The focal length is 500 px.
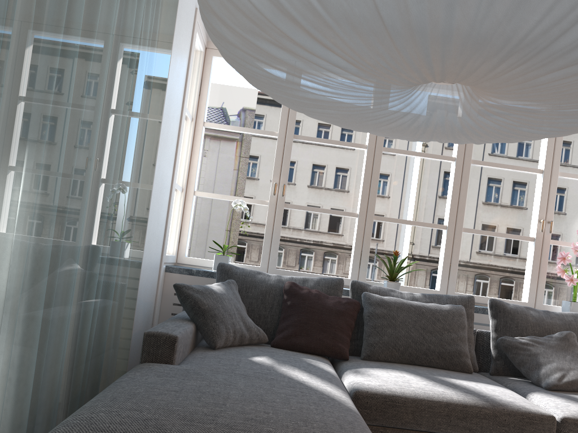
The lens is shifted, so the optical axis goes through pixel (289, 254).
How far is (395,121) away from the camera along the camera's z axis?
168cm

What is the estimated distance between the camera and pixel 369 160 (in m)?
3.81

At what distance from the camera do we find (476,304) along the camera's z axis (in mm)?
3825

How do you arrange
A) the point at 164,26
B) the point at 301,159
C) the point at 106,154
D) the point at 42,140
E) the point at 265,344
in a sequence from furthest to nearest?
the point at 301,159 → the point at 265,344 → the point at 164,26 → the point at 106,154 → the point at 42,140

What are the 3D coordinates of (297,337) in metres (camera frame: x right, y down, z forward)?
(0.05, 0.48, 2.86)

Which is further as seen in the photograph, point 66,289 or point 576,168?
point 576,168

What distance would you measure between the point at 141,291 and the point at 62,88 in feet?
4.95

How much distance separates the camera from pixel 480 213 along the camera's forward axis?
167ft

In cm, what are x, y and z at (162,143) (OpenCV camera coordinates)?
(-73, -64, 291)

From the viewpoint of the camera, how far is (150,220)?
287cm

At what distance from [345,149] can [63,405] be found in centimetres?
5851

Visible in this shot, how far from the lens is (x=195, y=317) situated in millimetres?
2658

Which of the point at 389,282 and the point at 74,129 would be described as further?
the point at 389,282

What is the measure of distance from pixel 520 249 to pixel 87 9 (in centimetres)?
5262

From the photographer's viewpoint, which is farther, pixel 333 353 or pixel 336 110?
pixel 333 353

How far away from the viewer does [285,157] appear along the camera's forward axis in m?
3.79

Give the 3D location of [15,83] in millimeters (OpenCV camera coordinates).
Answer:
(-716, -446, 1306)

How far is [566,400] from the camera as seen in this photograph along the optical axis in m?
2.53

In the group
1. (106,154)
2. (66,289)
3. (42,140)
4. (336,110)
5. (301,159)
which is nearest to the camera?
(42,140)

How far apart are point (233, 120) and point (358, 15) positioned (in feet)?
203

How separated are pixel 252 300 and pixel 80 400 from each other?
1.20 metres

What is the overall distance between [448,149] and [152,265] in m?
53.6

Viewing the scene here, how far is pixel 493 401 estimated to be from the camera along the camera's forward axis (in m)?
2.33
